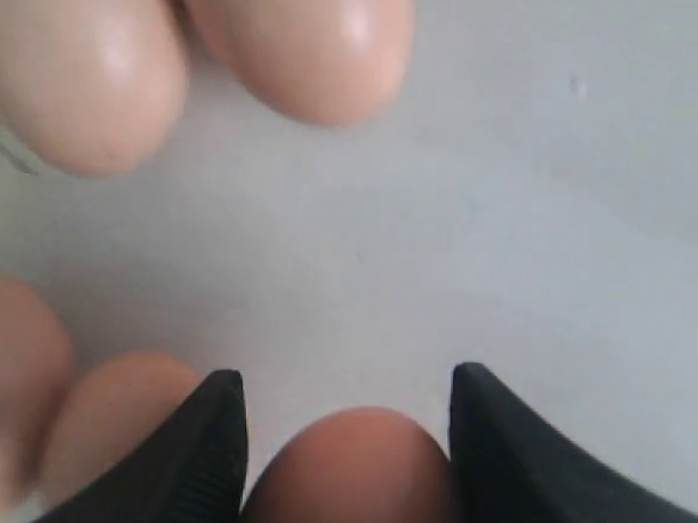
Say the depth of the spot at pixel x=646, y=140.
around 14.7 cm
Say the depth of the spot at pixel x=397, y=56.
around 11.0 cm
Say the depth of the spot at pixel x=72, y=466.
around 11.6 cm
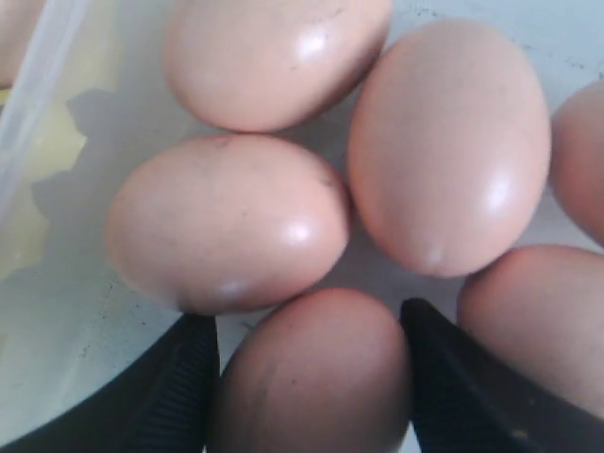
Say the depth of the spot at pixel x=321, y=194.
around 9.8 cm
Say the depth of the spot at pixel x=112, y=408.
around 7.3 cm
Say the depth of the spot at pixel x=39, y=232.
around 14.9 cm
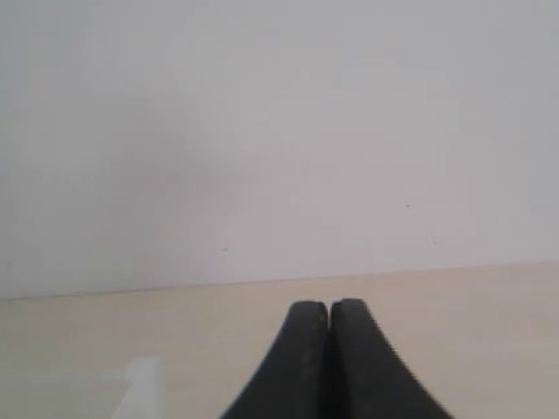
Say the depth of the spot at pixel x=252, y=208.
around 71.4 cm
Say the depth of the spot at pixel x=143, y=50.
around 65.1 cm
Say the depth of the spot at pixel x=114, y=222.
around 72.9 cm
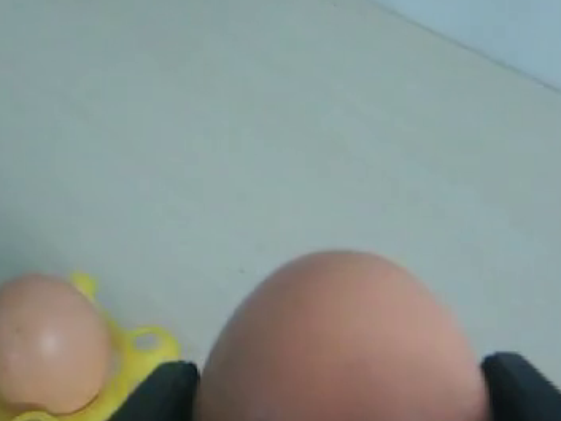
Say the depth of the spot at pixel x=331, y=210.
around 39.1 cm
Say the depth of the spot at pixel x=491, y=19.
around 46.4 cm
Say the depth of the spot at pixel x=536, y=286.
around 35.3 cm
